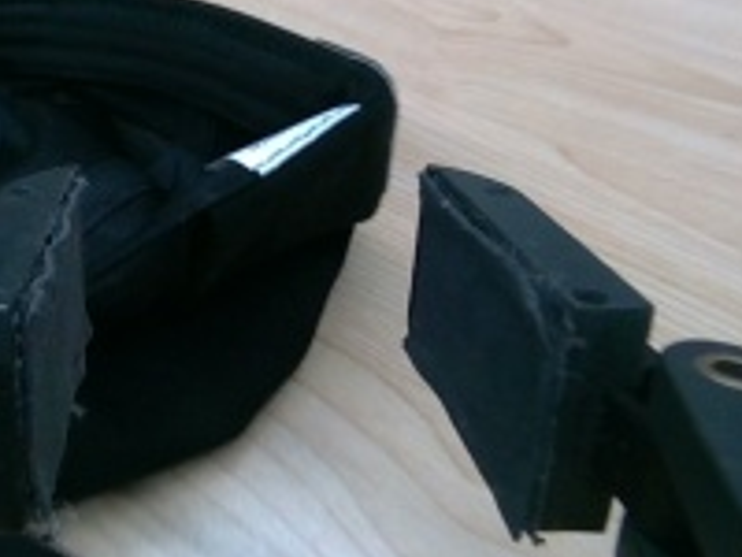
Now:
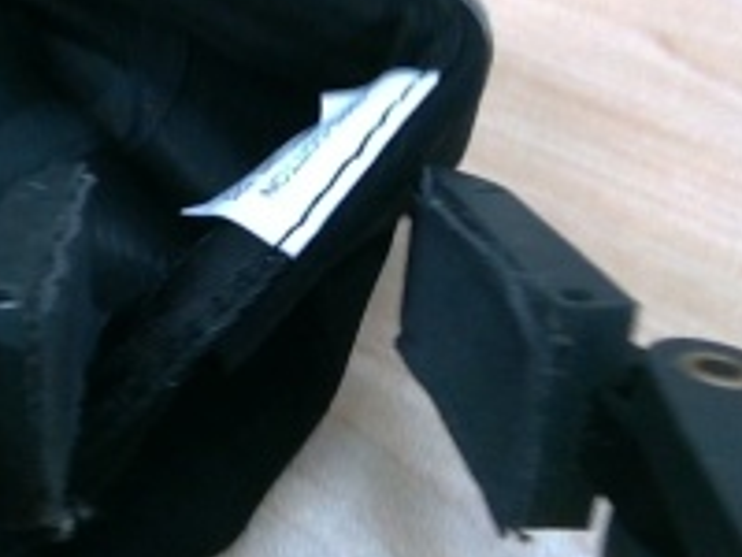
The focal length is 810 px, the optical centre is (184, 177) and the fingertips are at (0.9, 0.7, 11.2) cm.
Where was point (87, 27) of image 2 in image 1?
[144, 115]
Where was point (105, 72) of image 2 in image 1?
[157, 145]
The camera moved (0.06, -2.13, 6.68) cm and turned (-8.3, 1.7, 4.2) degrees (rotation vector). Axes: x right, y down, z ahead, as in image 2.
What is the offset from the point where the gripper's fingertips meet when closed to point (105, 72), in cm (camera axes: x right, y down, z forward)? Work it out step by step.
Match in image 1: (157, 145)
Lens distortion: small
With the camera's turn undone = (157, 145) rotated by (8.3, -1.7, -4.2) degrees = (126, 29)
Shift in y = 29 - 72 = -43 px
Pixels from centre = 29 - 177 = -148 px
Depth = (focal length * move down - pixels from centre * move ahead) / shift = (810 * (-2.13) - (-148) * 6.68) / (-43) = (-1725.3 - (-988.64)) / (-43) = -736.66 / (-43) = 17.1 cm
Right of the camera = (x - centre x) * depth / focal length = (105 - 184) * 17.1 / 810 = -1.7 cm
Down from the camera = (y - centre y) * depth / focal length = (72 - 177) * 17.1 / 810 = -2.2 cm
Offset = (right, down, depth) - fingertips = (-1.7, -2.2, 17.1) - (0.9, 0.7, 11.2) = (-2.6, -2.9, 5.9) cm
Would the fingertips close on that exact spot? no
